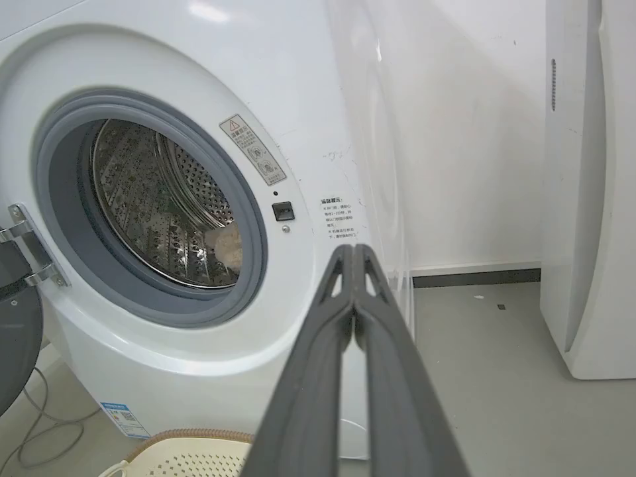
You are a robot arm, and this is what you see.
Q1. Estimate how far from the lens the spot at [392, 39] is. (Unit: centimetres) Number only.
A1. 69.6

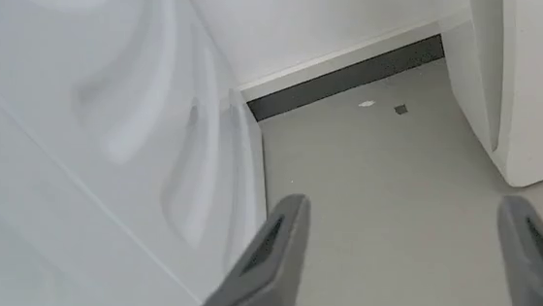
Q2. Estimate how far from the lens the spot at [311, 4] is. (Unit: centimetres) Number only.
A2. 71.9

